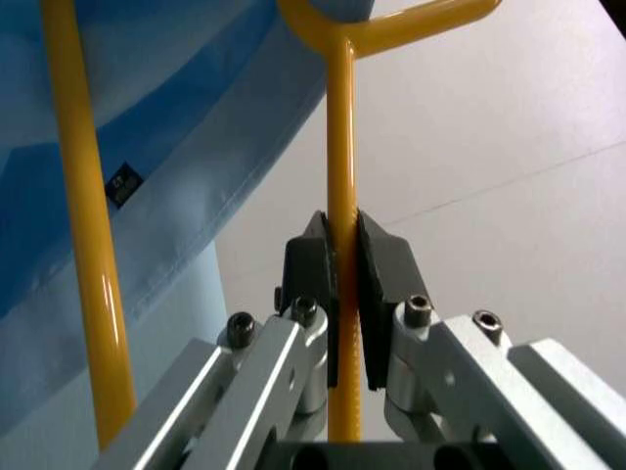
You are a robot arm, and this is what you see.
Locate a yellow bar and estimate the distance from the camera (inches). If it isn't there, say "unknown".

[341, 186], 5 inches

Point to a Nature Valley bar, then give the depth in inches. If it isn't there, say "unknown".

unknown

